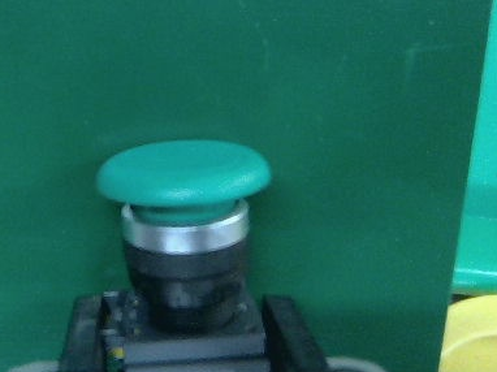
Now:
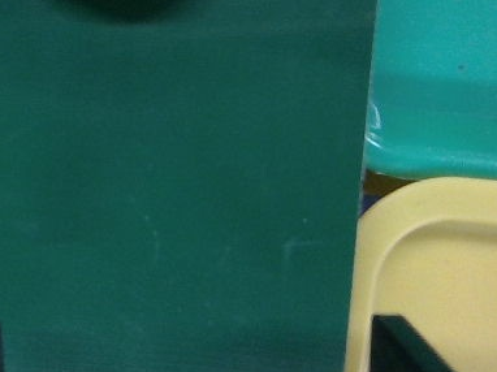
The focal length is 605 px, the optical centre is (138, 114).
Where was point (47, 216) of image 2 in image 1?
hidden
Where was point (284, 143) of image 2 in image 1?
[372, 299]
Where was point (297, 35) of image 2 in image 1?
[390, 196]
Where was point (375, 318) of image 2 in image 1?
on the gripper
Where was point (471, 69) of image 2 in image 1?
out of view
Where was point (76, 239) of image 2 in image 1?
out of view
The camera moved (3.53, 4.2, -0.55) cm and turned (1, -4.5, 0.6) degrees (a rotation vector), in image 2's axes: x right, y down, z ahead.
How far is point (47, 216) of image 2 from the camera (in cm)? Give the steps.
In image 1: hidden, so can't triangulate
Estimated depth ≈ 16.0 cm
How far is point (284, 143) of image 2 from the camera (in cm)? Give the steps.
In image 1: (372, 299)
Lens distortion: small
Corrected for the turn = (372, 299) rotated by (-1, 4.5, -0.6) degrees = (432, 314)
Shift in y = 314 - 143 = 171 px
Pixels from centre = 314 - 114 = 200 px
Depth = (focal length × move down - pixels from centre × move ahead) / shift = (605 × 4.2 - 200 × (-0.55)) / 171 = (2541 - (-110)) / 171 = 2651 / 171 = 15.5 cm
